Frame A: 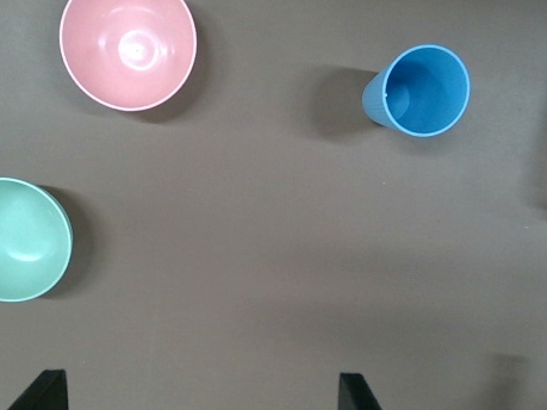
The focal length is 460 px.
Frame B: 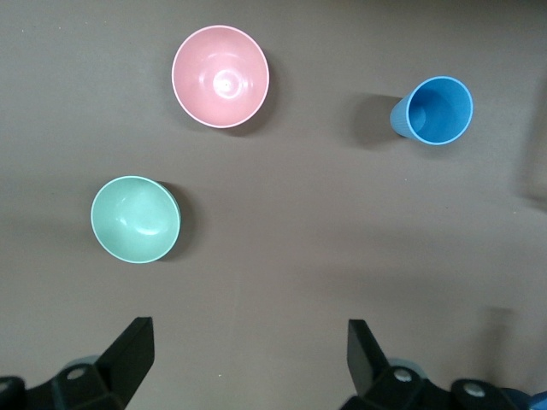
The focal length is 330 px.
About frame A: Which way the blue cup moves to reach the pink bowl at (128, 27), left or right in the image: left.
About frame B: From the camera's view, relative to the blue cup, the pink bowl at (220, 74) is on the left.
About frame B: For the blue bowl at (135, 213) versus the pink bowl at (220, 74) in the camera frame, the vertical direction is down.
